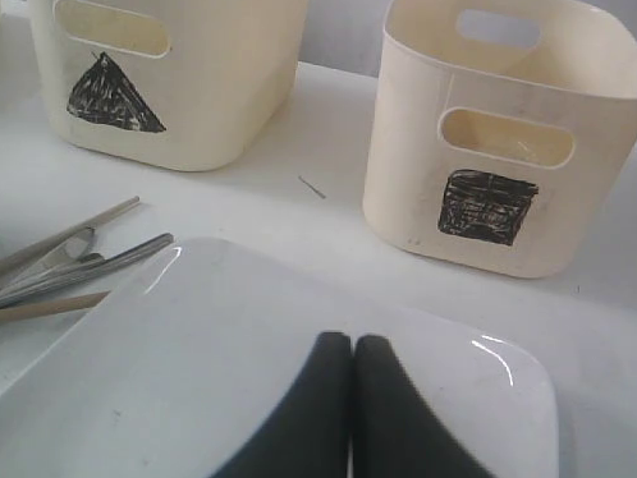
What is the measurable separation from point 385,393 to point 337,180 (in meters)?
0.446

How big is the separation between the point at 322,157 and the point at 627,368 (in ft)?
0.974

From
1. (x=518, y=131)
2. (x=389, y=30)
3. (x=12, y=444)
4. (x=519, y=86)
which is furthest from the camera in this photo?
(x=518, y=131)

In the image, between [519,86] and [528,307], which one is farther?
[528,307]

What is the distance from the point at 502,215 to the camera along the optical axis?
0.417 meters

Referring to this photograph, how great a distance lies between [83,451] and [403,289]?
0.718 feet

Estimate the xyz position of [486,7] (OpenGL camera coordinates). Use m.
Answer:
(0.149, 0.206, -0.546)

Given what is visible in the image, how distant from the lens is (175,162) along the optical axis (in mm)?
508

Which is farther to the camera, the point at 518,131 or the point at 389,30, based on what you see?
the point at 518,131

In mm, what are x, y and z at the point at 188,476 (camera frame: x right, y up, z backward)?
(-60, -110, -306)

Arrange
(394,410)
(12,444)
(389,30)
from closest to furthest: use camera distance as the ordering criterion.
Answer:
(394,410), (12,444), (389,30)

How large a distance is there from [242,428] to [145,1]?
0.280 metres

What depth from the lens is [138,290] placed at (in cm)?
38.6

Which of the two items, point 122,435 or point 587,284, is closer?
point 122,435

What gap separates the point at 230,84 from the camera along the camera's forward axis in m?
0.475

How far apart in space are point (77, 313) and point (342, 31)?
1.643ft

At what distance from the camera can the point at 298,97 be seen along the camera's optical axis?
65.2 centimetres

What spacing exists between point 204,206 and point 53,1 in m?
0.175

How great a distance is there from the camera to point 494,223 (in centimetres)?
42.2

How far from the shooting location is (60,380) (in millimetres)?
333

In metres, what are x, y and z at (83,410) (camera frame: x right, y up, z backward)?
(-0.116, -0.085, -0.327)

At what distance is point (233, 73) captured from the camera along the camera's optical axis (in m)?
0.470

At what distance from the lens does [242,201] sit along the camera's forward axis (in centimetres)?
49.5
